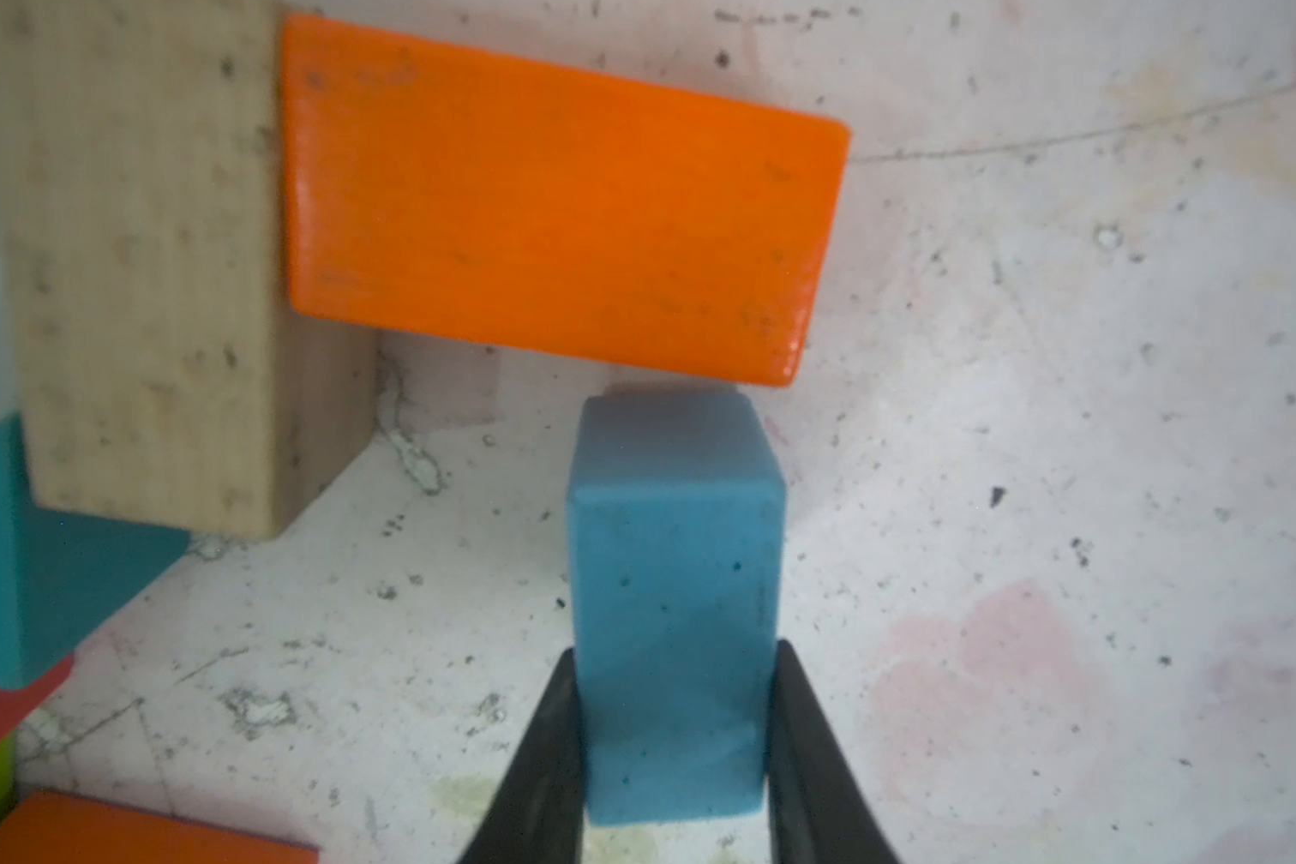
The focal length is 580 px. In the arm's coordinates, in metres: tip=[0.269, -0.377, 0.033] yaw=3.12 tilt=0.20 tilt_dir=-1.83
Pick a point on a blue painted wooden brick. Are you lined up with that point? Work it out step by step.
Blue painted wooden brick: at (671, 618)
Spot straight below the gripper: (673, 600)
Error right in the image ≈ -0.001 m
Error up in the image ≈ 0.022 m (measured in the arm's xy plane; from this camera angle, the point appears below the landing spot)
Image right, in the arm's axes = (cos(yaw), sin(yaw)) = (cos(3.12), sin(3.12)) = (-1.000, 0.022)
Image up, in the arm's axes = (-sin(yaw), cos(yaw)) = (-0.022, -1.000)
Move = error right * image right + error up * image up = -0.001 * (-1.000, 0.022) + 0.022 * (-0.022, -1.000) = (0.001, -0.022) m
Goal = tip + move = (0.269, -0.377) + (0.001, -0.022) = (0.270, -0.399) m
Length of the move = sqrt(0.001^2 + (-0.022)^2) = 0.022 m
Lined up (within 0.02 m)? 0.022 >= 0.02, so no
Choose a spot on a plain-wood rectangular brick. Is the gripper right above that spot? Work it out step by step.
Plain-wood rectangular brick: at (133, 225)
Spot straight below the gripper: (673, 600)
Error right in the image ≈ -0.059 m
Error up in the image ≈ 0.070 m
Image right, in the arm's axes = (cos(yaw), sin(yaw)) = (cos(3.12), sin(3.12)) = (-1.000, 0.022)
Image up, in the arm's axes = (-sin(yaw), cos(yaw)) = (-0.022, -1.000)
Move = error right * image right + error up * image up = -0.059 * (-1.000, 0.022) + 0.070 * (-0.022, -1.000) = (0.057, -0.071) m
Goal = tip + move = (0.269, -0.377) + (0.057, -0.071) = (0.326, -0.448) m
Length of the move = sqrt(0.057^2 + (-0.071)^2) = 0.091 m
Lined up (within 0.02 m)? 0.091 >= 0.02, so no
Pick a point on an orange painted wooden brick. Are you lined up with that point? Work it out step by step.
Orange painted wooden brick: at (561, 201)
Spot straight below the gripper: (673, 600)
Error right in the image ≈ -0.013 m
Error up in the image ≈ 0.072 m
Image right, in the arm's axes = (cos(yaw), sin(yaw)) = (cos(3.12), sin(3.12)) = (-1.000, 0.022)
Image up, in the arm's axes = (-sin(yaw), cos(yaw)) = (-0.022, -1.000)
Move = error right * image right + error up * image up = -0.013 * (-1.000, 0.022) + 0.072 * (-0.022, -1.000) = (0.011, -0.072) m
Goal = tip + move = (0.269, -0.377) + (0.011, -0.072) = (0.280, -0.449) m
Length of the move = sqrt(0.011^2 + (-0.072)^2) = 0.073 m
Lined up (within 0.02 m)? 0.073 >= 0.02, so no
